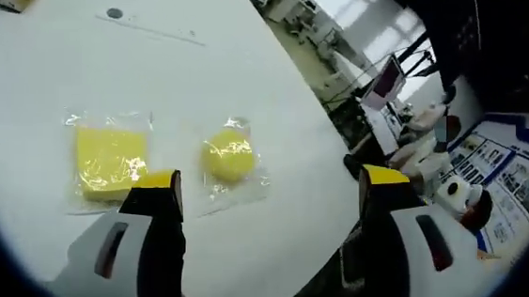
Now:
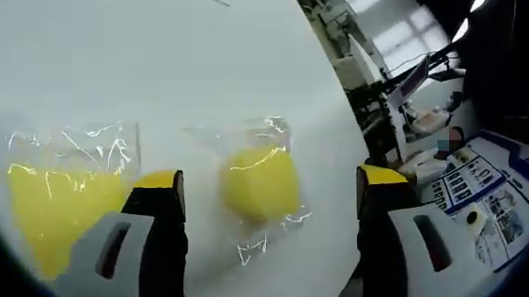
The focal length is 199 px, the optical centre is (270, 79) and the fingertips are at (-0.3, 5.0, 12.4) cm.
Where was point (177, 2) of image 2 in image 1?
[171, 48]
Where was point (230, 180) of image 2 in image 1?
[209, 156]
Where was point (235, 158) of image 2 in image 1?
[211, 140]
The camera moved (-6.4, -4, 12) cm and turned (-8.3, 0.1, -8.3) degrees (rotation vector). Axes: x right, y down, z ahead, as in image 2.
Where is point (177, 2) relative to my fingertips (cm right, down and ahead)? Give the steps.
In image 1: (171, 48)
Lens distortion: too large to triangulate
Depth ≈ 24.7 cm
Right of the camera ≈ -13.4 cm
Down from the camera ≈ -11.0 cm
Offset = (right, down, depth) - fingertips = (-13.4, -11.0, 24.7) - (-0.3, 5.0, 12.4) = (-13.1, -16.0, 12.3) cm
If I closed now, would that point be between the fingertips? no
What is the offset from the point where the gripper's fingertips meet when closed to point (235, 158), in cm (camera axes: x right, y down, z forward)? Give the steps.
In image 1: (211, 140)
Lens distortion: small
Without the rotation = (211, 140) rotated by (8.3, -0.1, 8.3) degrees = (206, 101)
Parallax in y = 101 - 158 = -57 px
Pixels from centre = 101 - 79 = 22 px
Depth = (focal length × move down - pixels from centre × move ahead) / parallax = (199 × (-4) - 22 × 12) / (-57) = (-796 - 264) / (-57) = -1060 / (-57) = 18.6 cm
Right of the camera ≈ -3.5 cm
Down from the camera ≈ 7.9 cm
Offset = (right, down, depth) - fingertips = (-3.5, 7.9, 18.6) - (-0.3, 5.0, 12.4) = (-3.2, 2.9, 6.2) cm
If I closed now, would that point be between the fingertips? no
